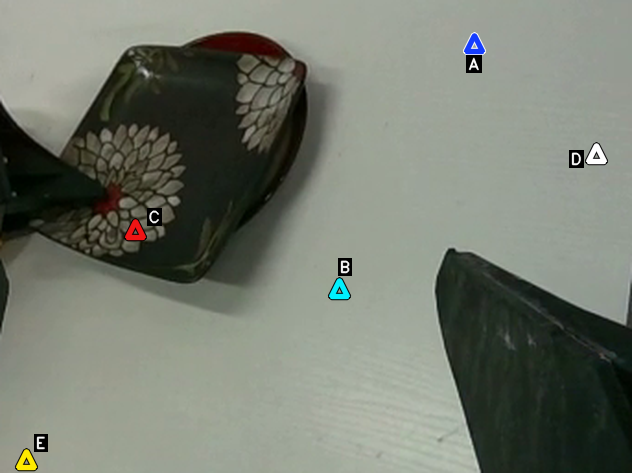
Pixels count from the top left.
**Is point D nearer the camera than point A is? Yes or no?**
yes

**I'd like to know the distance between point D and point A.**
0.120 m

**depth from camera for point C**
0.534 m

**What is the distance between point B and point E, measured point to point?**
0.266 m

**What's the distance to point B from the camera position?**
0.475 m

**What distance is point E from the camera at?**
0.525 m

